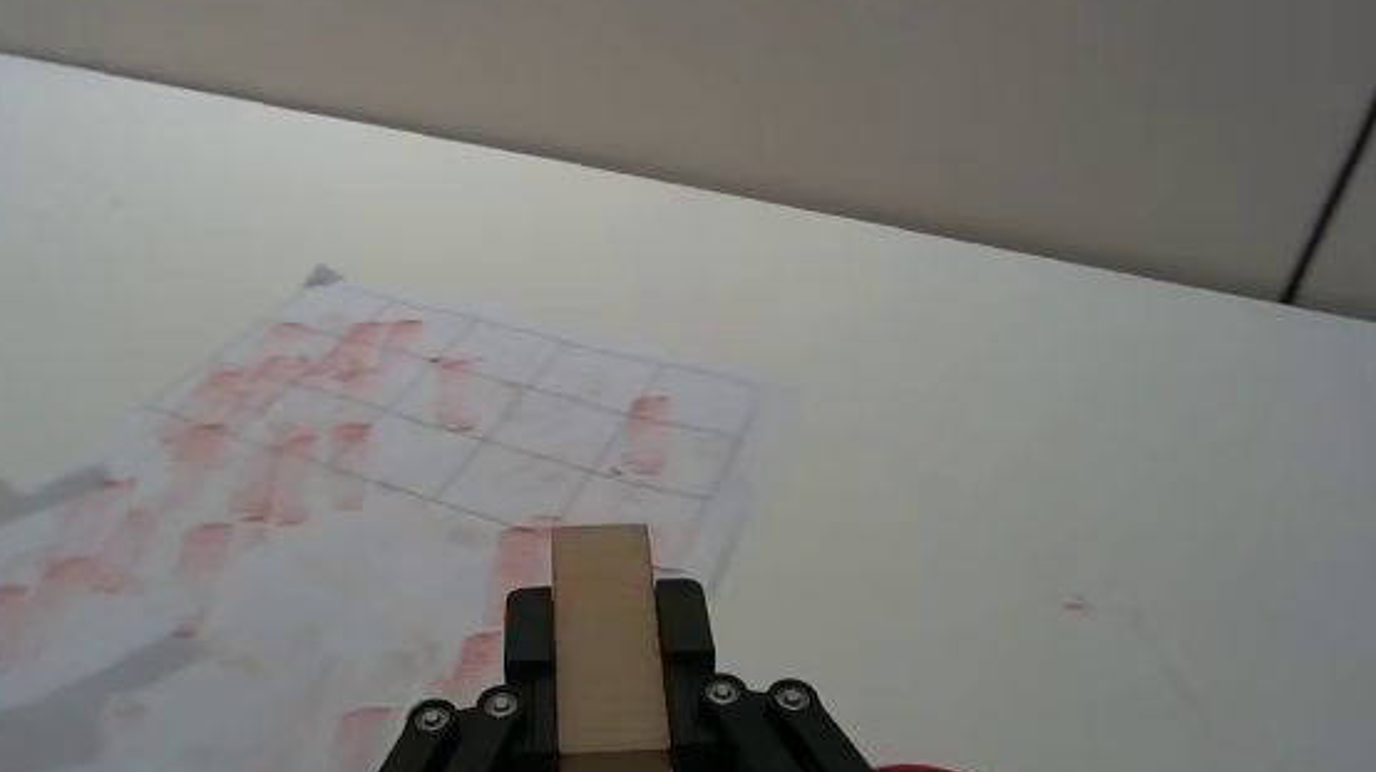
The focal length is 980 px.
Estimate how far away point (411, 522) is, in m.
0.295
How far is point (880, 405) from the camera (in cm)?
34.7
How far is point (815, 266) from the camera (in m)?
0.424
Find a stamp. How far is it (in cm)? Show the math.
Pixel: (607, 683)
Edge pixels: (557, 671), (664, 667)
Apparent size = sqrt((664 - 557)^2 + (671 - 667)^2) = 107 px
Real size ≈ 1.7 cm
Depth = focal length * real size / apparent size = 980 * 1.7 / 107 = 15.6 cm
